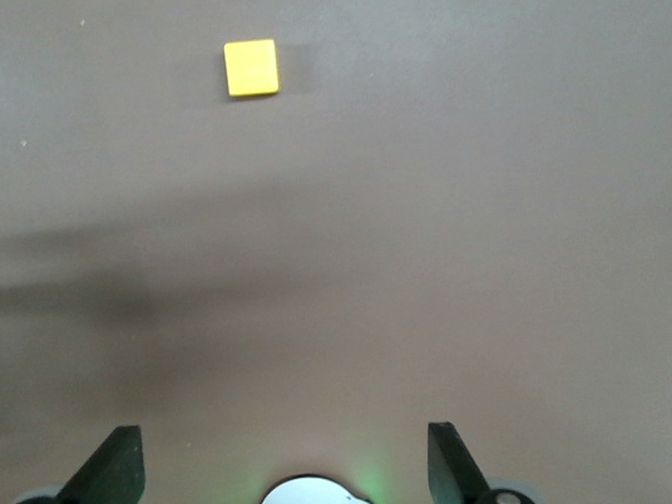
1. Is the spot at pixel (63,287) nearer to the point the photo was taken from than the block seen at (251,69)?
no
2. Give the depth of the spot at pixel (43,393) relative to the camera. A rough figure will do. Use a full sentence.
By my estimate, the spot at pixel (43,393) is 63 cm from the camera.
3. Of the spot at pixel (312,138) and the spot at pixel (322,438), which has the smaller depth? Use a full sentence.
The spot at pixel (312,138) and the spot at pixel (322,438) differ in depth, and the closer of them is the spot at pixel (312,138).
4. Where along the depth axis is the spot at pixel (344,174), counting from the camera? A rough figure will do. Use a full sentence.
Seen from the camera, the spot at pixel (344,174) lies at a depth of 56 cm.
5. Estimate how far the spot at pixel (312,138) lies from the block seen at (251,69) in the physical scene. A rough figure will do. Use a full sentence.
The direct distance between the block seen at (251,69) and the spot at pixel (312,138) works out to 10 cm.
6. Is the spot at pixel (243,409) more distant from the camera than 200 cm?
no
